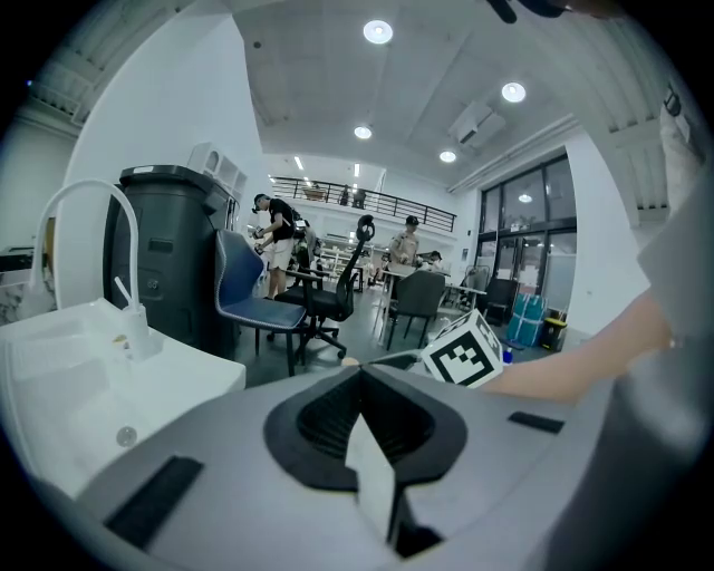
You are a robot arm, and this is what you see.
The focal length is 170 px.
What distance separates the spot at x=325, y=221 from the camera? 533 cm
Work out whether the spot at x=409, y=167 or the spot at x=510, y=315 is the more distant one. the spot at x=409, y=167
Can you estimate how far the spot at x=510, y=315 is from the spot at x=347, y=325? 344 cm
